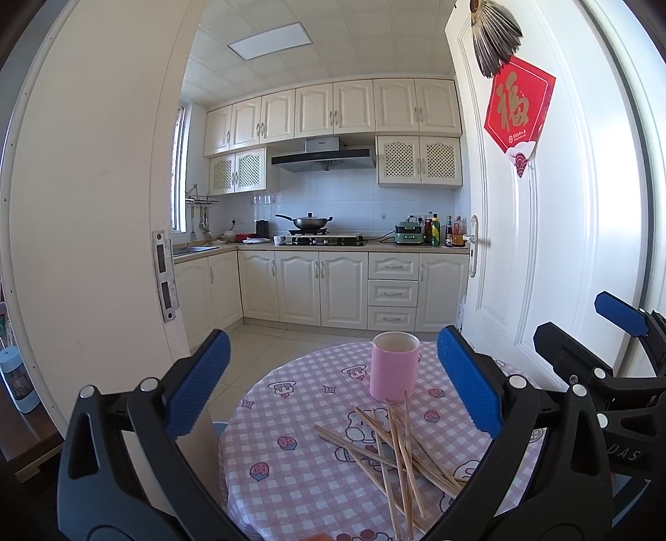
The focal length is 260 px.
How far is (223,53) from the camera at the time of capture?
136.0 cm

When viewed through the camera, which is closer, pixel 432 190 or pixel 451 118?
pixel 451 118

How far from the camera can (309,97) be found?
2.057m

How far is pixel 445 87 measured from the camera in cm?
176.5

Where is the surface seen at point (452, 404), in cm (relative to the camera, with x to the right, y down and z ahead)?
(20.1, 25.5, 35.7)

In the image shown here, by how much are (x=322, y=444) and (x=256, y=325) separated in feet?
7.294

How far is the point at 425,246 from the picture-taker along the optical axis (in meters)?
1.926

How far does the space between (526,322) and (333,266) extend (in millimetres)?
1633

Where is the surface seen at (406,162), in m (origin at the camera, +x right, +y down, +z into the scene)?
(0.606, -0.807, 2.067)

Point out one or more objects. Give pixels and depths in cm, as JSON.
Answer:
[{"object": "red paper sign", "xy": [518, 110], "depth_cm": 50.1}, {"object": "pink checked cloth", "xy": [300, 441], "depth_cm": 29.9}, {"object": "white door", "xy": [541, 249], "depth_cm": 51.1}, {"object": "pink cup", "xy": [393, 366], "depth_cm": 37.2}, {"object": "stove", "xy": [326, 239], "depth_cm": 220.8}, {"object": "tiled floor", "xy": [258, 345], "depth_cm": 195.1}]

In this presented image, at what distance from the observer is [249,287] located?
91.00 inches

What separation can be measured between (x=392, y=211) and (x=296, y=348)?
1531 millimetres

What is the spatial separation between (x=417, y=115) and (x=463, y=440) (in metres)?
2.236

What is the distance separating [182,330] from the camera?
0.370 meters

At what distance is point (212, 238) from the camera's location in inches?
104.39

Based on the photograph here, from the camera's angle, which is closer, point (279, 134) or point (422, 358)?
point (422, 358)

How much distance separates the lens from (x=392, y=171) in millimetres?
2106

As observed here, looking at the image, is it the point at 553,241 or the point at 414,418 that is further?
the point at 553,241
